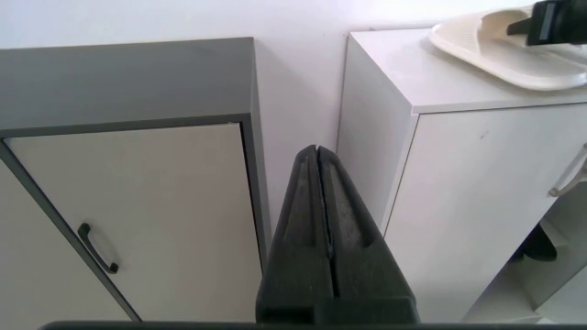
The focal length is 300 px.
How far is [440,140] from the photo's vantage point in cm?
33.7

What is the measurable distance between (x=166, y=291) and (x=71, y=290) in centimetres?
14.6

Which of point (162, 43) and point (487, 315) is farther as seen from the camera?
point (487, 315)

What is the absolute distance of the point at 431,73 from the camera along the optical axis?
0.353 m

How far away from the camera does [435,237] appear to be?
46.8 cm

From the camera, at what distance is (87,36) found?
0.481 meters

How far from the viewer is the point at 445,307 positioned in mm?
635

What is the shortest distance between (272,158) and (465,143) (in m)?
0.406

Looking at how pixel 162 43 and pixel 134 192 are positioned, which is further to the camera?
pixel 162 43

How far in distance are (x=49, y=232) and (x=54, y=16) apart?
1.089 feet

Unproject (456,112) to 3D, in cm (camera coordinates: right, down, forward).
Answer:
(17.3, -6.0, 31.4)

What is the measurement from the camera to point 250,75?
1.219 ft

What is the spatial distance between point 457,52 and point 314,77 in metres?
0.244

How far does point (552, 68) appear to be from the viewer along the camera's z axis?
0.335 meters

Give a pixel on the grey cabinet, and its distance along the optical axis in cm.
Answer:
[128,92], 34.5 cm

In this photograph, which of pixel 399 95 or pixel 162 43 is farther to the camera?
pixel 162 43

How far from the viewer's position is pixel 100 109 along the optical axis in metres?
0.316

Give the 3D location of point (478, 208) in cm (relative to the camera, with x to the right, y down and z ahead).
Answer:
(26.7, 5.7, 42.6)
